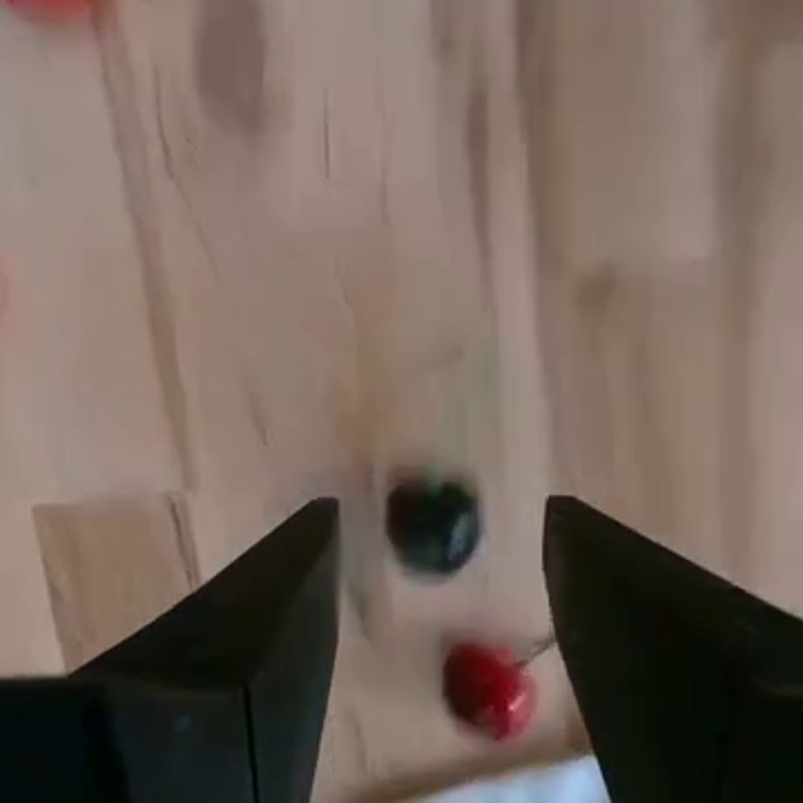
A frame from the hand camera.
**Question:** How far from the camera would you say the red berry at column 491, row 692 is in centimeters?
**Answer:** 17.8 centimetres.

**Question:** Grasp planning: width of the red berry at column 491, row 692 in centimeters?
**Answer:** 2.4 centimetres.

